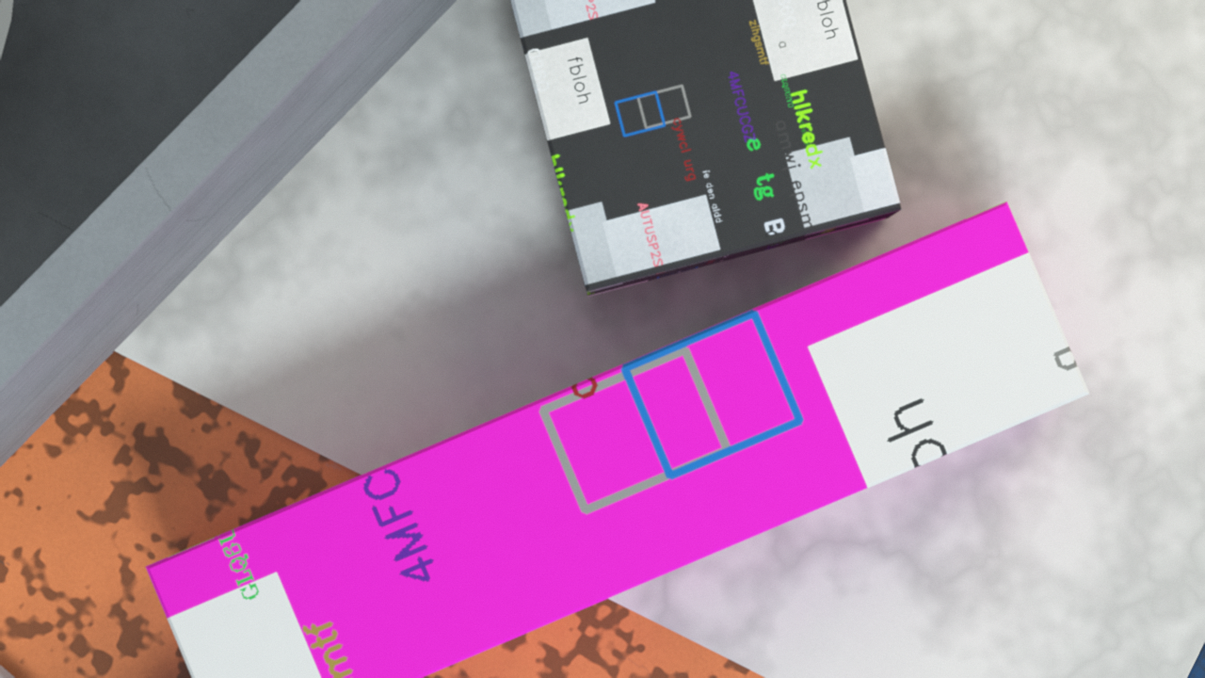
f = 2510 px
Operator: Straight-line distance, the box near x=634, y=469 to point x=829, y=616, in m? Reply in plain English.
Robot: Somewhere around 0.069 m.
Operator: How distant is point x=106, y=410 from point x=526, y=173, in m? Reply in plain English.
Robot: approx 0.113 m
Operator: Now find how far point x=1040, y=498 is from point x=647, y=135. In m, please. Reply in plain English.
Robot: Looks like 0.127 m.
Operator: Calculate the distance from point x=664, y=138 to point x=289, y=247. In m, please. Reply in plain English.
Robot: Looks like 0.095 m.
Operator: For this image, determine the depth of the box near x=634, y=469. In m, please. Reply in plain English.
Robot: Depth: 0.552 m.
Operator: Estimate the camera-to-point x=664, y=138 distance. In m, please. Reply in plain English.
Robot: It's about 0.562 m away.
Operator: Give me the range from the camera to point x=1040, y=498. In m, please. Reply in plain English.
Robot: Depth: 0.588 m.
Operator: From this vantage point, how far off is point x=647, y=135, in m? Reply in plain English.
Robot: Approximately 0.562 m.
